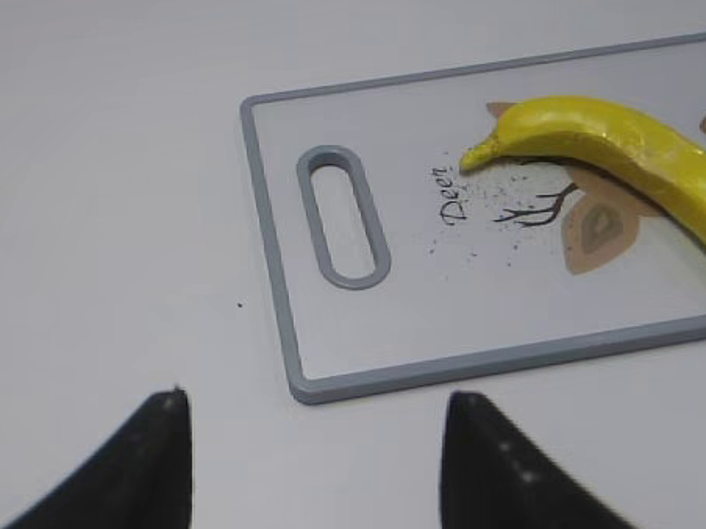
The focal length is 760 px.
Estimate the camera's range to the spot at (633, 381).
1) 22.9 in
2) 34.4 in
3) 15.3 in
3)
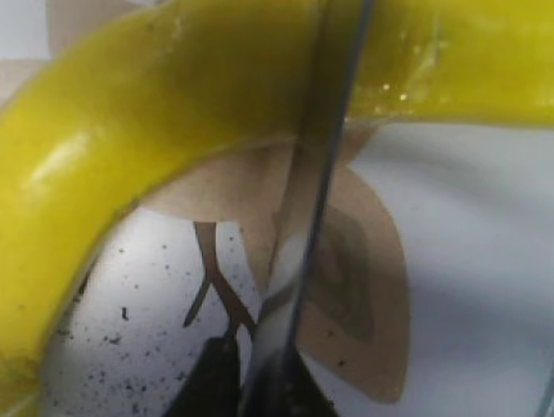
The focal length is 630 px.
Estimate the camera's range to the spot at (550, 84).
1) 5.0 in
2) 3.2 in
1)
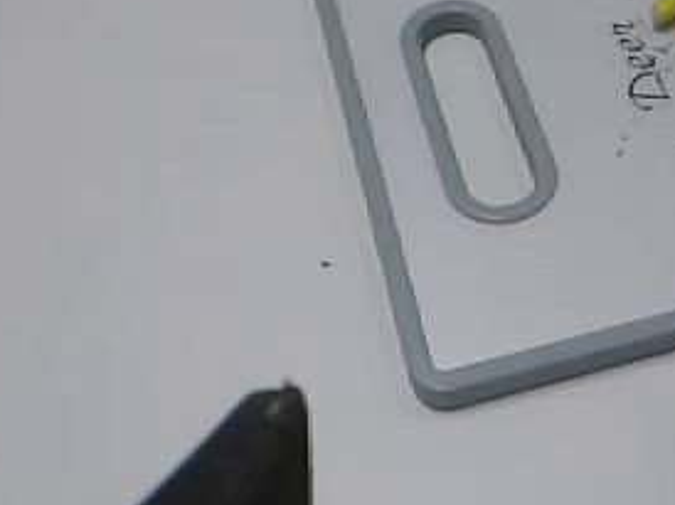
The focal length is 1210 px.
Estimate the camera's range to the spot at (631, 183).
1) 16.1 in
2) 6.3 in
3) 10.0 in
1)
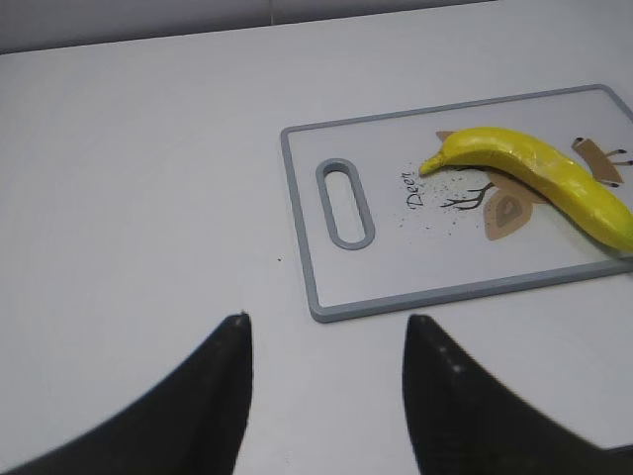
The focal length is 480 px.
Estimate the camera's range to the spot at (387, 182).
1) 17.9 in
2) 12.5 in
1)
